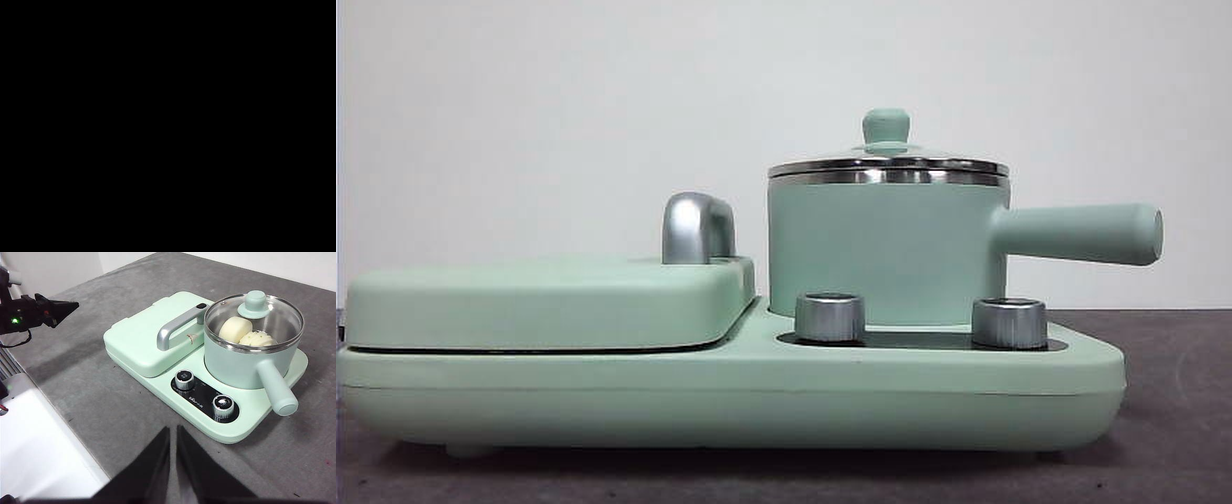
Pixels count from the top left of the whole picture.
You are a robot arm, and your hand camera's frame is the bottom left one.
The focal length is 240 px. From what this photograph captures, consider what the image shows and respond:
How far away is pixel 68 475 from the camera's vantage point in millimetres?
383

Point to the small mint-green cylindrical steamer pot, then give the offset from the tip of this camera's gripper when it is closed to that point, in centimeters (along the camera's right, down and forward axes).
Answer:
[247, 354], offset (11.0, -6.3, 22.7)

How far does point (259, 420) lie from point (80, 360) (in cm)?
43.0

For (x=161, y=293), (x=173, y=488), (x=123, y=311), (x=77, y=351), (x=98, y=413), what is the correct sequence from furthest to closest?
(x=161, y=293) > (x=123, y=311) > (x=77, y=351) > (x=98, y=413) > (x=173, y=488)

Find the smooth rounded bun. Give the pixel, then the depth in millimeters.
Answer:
(234, 329), 411 millimeters

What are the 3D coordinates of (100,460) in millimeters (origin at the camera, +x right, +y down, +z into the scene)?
(-119, 139, 395)

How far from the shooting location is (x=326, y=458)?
36.5 cm

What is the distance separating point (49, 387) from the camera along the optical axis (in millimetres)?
524

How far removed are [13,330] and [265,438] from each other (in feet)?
1.623

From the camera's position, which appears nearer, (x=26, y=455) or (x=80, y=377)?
(x=26, y=455)

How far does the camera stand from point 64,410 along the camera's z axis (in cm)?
47.6

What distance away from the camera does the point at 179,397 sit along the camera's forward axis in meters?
0.403

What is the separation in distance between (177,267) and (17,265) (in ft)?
3.005

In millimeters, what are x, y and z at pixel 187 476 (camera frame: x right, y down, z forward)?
(6, 36, 87)

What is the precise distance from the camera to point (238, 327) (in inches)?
16.10

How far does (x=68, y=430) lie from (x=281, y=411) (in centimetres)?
36.4

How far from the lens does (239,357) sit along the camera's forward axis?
35.7cm

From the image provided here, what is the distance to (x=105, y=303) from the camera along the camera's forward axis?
766 mm

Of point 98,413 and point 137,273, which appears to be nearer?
point 98,413
